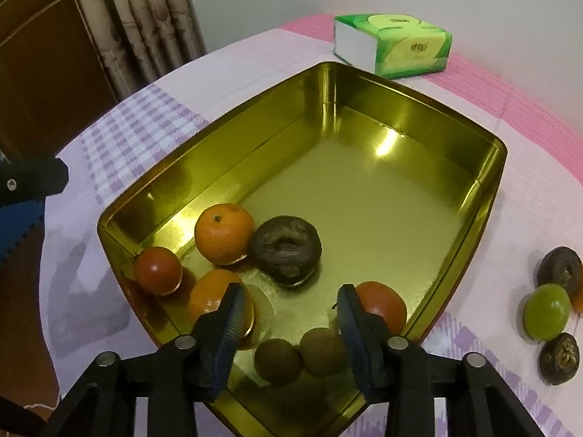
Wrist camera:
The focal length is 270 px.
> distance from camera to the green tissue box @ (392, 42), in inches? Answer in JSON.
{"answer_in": 9.4}
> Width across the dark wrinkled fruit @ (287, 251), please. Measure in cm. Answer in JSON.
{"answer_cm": 4.1}
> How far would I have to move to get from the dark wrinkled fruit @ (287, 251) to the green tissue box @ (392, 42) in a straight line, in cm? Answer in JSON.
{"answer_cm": 25.8}
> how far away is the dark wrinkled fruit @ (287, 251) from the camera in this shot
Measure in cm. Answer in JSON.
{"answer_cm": 14.6}
